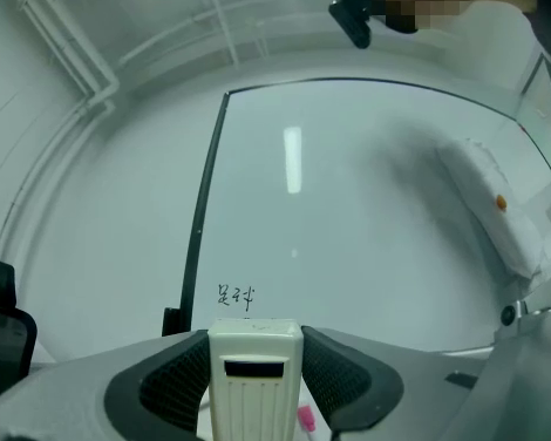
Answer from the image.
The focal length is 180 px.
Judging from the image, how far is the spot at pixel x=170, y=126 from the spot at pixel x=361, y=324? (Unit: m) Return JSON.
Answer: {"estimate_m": 1.503}
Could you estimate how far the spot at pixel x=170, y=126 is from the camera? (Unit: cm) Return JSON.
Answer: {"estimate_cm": 110.0}
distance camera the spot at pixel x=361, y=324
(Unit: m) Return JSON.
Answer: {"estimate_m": 0.173}
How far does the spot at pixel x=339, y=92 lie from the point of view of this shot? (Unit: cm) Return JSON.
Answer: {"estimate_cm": 39.3}
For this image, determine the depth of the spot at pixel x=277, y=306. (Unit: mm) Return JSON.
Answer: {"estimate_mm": 190}
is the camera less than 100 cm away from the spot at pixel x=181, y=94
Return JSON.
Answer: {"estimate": false}
